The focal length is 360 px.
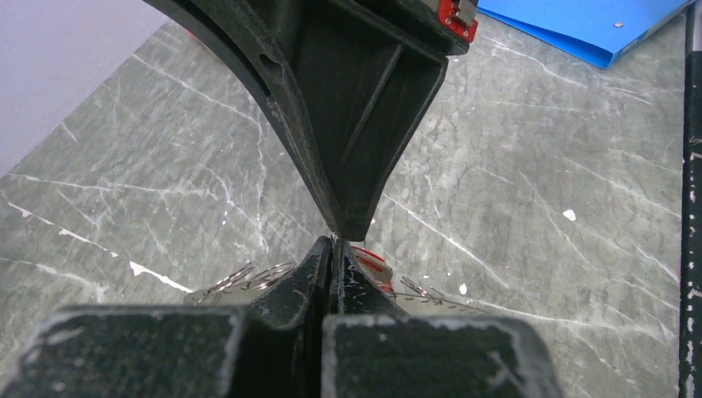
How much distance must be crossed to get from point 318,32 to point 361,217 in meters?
0.072

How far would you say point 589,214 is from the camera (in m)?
0.281

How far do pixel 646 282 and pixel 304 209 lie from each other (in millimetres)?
271

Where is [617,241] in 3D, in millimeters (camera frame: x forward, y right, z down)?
(266, 201, 30)

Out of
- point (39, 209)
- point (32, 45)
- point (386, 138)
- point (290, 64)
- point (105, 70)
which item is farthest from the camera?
point (105, 70)

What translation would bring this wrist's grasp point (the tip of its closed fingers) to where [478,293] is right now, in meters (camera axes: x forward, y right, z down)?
(0.117, 0.102, 0.051)

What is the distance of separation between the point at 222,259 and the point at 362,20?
0.271 meters

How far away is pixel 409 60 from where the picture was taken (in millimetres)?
129

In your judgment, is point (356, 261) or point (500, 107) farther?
point (500, 107)

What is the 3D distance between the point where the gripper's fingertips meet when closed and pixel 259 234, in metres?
0.201

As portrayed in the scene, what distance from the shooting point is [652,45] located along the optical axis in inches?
14.25

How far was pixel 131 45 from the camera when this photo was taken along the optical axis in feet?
1.839

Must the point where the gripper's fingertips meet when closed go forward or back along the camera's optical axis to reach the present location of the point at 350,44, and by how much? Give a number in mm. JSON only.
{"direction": "back", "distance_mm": 29}

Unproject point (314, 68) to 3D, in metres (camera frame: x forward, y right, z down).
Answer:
(0.117, -0.012, -0.044)

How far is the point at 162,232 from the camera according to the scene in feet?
1.172

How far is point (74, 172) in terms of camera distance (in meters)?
0.435

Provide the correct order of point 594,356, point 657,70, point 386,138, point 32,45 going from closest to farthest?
point 386,138 < point 594,356 < point 657,70 < point 32,45

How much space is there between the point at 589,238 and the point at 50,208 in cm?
54.8

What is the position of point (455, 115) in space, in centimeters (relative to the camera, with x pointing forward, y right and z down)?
(36.3, 10.7, -8.7)

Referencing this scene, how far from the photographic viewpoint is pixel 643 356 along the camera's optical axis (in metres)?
0.226

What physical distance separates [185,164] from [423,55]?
0.349 meters

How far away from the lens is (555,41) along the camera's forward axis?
15.11 inches

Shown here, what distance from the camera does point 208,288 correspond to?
31.3 cm

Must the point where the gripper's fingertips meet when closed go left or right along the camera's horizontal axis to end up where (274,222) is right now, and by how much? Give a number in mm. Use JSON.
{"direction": "left", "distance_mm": 65}

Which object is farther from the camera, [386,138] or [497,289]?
[497,289]

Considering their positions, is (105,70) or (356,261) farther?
(105,70)

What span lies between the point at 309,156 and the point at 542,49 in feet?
1.240
